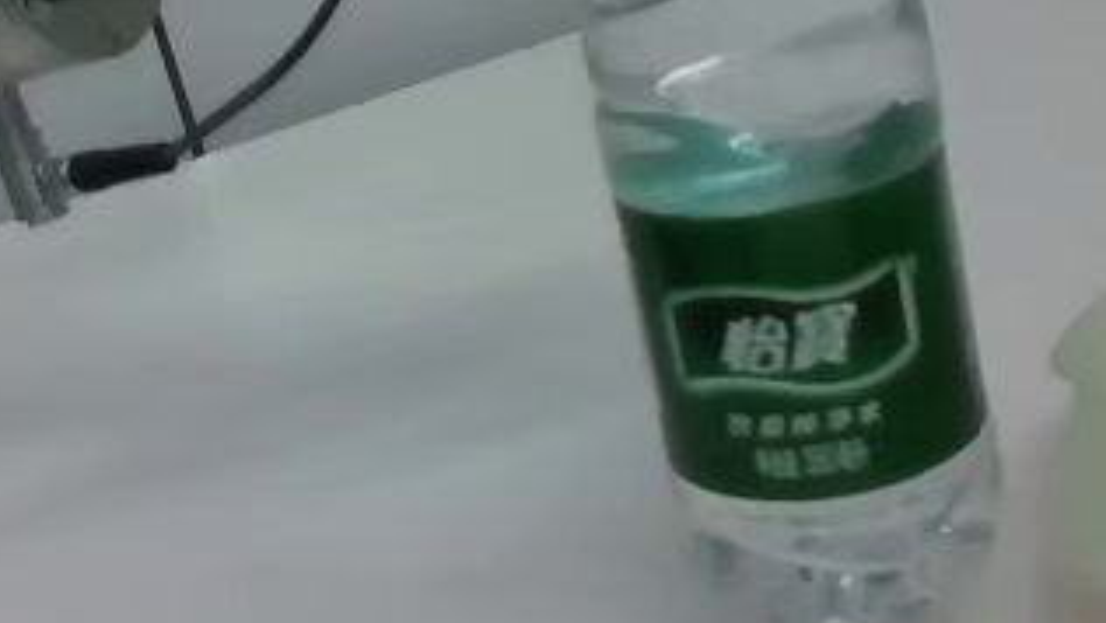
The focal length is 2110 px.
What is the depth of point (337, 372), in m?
0.604
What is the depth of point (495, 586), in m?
0.482
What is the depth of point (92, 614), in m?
0.513
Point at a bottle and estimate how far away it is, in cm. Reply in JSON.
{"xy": [761, 61], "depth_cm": 35.9}
